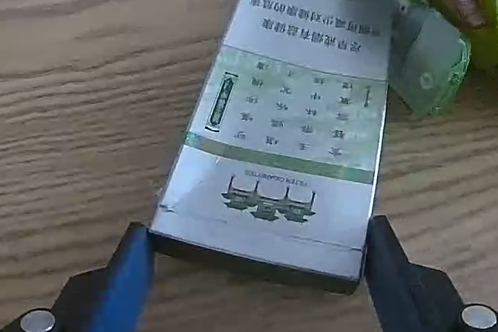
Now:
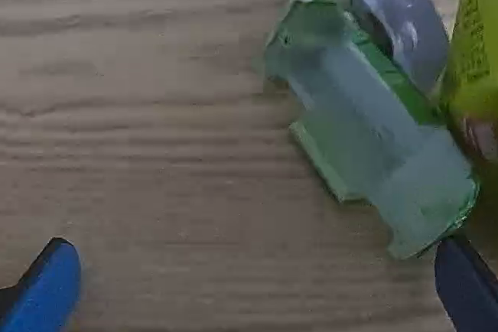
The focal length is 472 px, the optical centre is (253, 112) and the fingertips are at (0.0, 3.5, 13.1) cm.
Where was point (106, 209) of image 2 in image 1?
[173, 125]
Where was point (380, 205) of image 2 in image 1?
[395, 84]
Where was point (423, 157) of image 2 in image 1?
[421, 35]
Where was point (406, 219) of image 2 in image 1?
[418, 82]
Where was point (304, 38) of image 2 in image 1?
out of view
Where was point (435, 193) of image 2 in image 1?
[435, 55]
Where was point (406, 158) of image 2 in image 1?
[412, 43]
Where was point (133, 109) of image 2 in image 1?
[180, 48]
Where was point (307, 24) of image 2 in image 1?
out of view
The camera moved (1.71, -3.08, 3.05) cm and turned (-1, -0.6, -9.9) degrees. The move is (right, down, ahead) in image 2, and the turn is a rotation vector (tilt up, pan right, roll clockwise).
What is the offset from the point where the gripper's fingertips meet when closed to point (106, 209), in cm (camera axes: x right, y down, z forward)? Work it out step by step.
Match in image 1: (173, 125)
Lens distortion: small
Corrected for the turn = (173, 125) rotated by (1, 0.6, 9.9) degrees = (178, 103)
Disparity in y = 103 - 209 = -106 px
Pixels from centre = 103 - 112 = -9 px
Depth = (focal length × move down - pixels from centre × move ahead) / disparity = (472 × (-3.08) - (-9) × 3.05) / (-106) = (-1453.76 - (-27.45)) / (-106) = -1426.31 / (-106) = 13.5 cm
Right of the camera ≈ -4.4 cm
Down from the camera ≈ 2.9 cm
From the fingertips = (right, down, depth) - fingertips = (-4.4, 2.9, 13.5) - (0.0, 3.5, 13.1) = (-4.4, -0.6, 0.4) cm
Between the fingers? maybe
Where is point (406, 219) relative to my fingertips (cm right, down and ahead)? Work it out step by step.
Match in image 1: (418, 82)
Lens distortion: large, but it mostly cancels out here
Corrected for the turn = (418, 82) rotated by (1, 0.6, 9.9) degrees = (427, 103)
Disparity in y = 103 - 219 = -116 px
Pixels from centre = 103 - 112 = -9 px
Depth = (focal length × move down - pixels from centre × move ahead) / disparity = (472 × (-3.08) - (-9) × 3.05) / (-116) = (-1453.76 - (-27.45)) / (-116) = -1426.31 / (-116) = 12.3 cm
Right of the camera ≈ 4.2 cm
Down from the camera ≈ 2.9 cm
From the fingertips = (right, down, depth) - fingertips = (4.2, 2.9, 12.3) - (0.0, 3.5, 13.1) = (4.2, -0.6, -0.8) cm
Between the fingers? maybe
